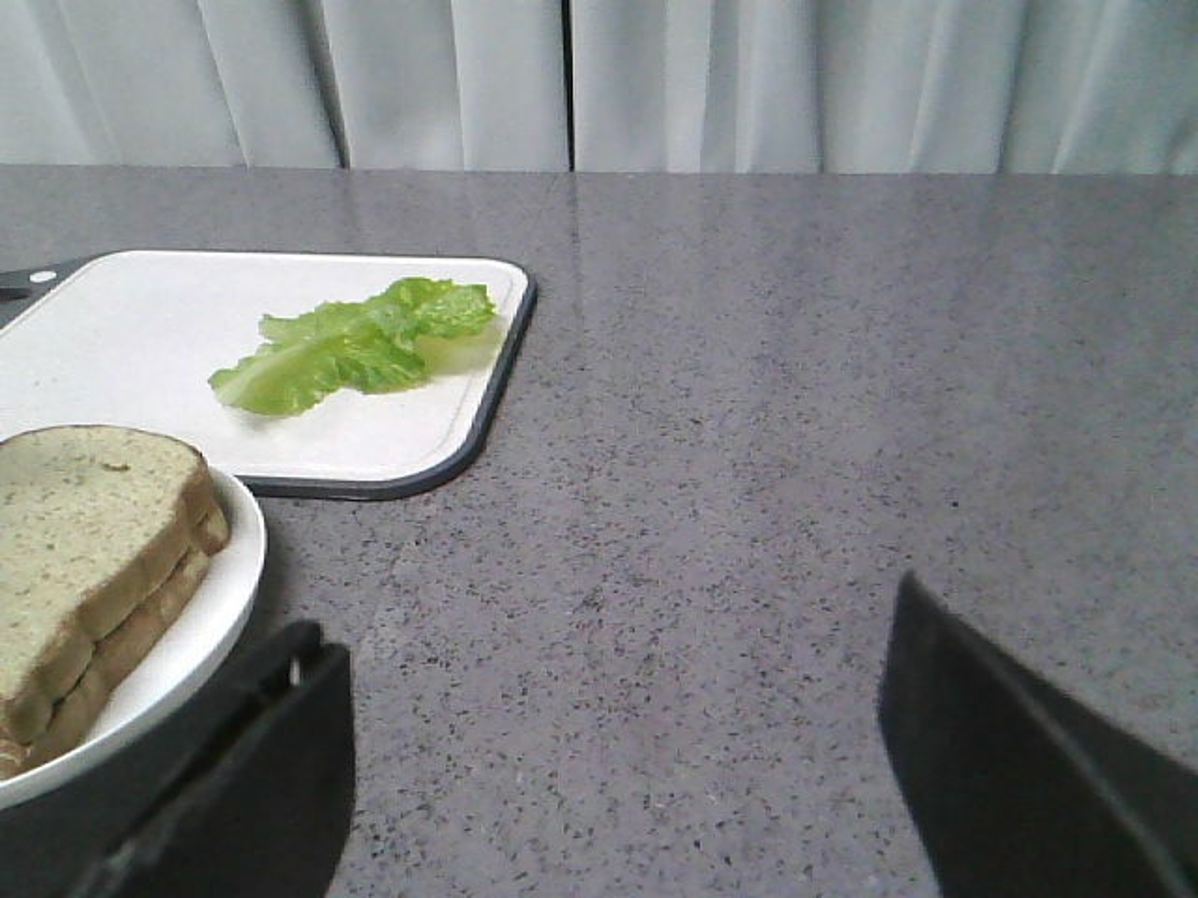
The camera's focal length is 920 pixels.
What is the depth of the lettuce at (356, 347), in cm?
46.9
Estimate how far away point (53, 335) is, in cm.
54.1
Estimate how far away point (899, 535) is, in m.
0.389
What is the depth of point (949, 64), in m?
0.683
